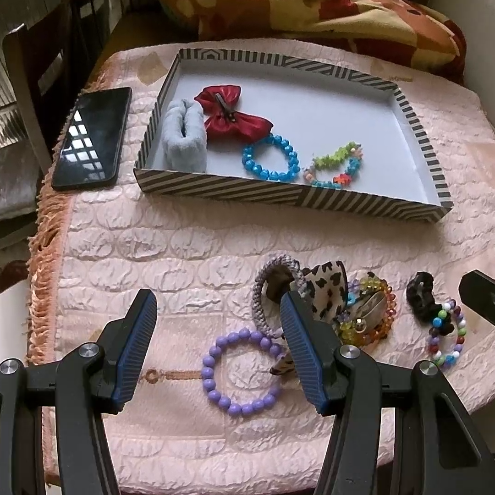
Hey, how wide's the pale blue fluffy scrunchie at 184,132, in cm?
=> 3.8
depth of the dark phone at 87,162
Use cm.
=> 26.7
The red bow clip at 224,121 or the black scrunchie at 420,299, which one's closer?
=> black scrunchie
